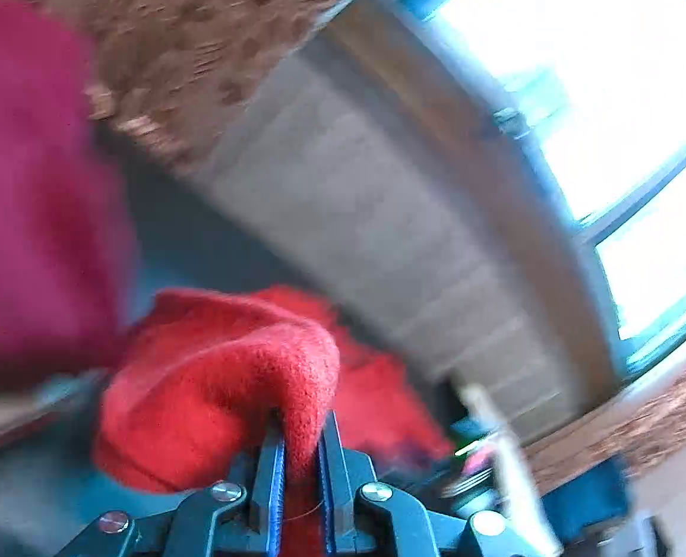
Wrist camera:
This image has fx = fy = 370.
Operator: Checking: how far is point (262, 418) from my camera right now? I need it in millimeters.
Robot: ~109 millimeters
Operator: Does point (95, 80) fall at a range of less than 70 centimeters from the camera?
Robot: yep
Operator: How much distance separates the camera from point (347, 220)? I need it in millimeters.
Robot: ~678 millimeters
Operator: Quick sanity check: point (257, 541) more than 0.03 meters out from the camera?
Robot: yep
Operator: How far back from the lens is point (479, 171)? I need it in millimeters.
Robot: ~630 millimeters
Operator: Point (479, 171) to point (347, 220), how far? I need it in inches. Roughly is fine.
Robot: ~10 inches
